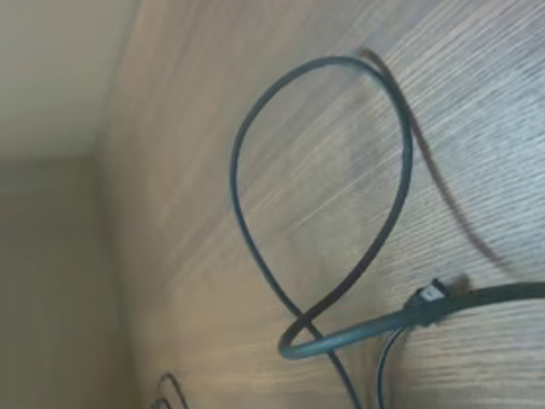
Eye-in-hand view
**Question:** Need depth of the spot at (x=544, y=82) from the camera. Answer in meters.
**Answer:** ~0.213m

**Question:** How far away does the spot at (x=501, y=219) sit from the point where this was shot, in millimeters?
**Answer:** ~238mm

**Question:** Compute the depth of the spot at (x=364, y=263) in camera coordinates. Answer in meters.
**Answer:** ~0.327m

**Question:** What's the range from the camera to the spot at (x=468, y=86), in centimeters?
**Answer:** ~24.5cm

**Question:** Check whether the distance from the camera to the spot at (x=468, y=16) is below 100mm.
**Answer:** no

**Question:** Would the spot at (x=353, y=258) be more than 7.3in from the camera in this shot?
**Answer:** yes

